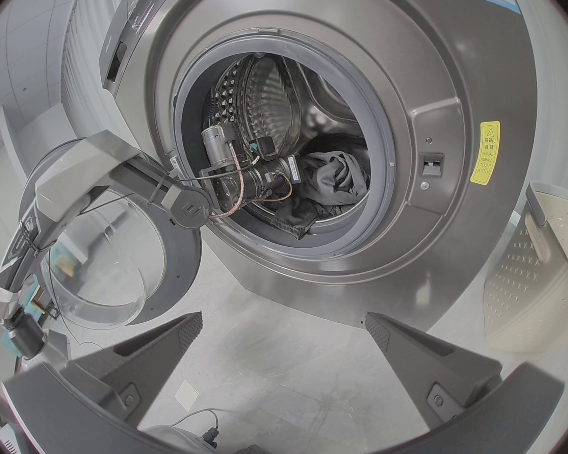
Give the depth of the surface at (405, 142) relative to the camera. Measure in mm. 120 mm
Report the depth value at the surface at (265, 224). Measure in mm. 363 mm
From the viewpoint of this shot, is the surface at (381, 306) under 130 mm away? no
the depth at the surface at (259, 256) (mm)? 385 mm
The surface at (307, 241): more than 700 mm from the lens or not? no
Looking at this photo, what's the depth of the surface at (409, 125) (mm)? 110 mm
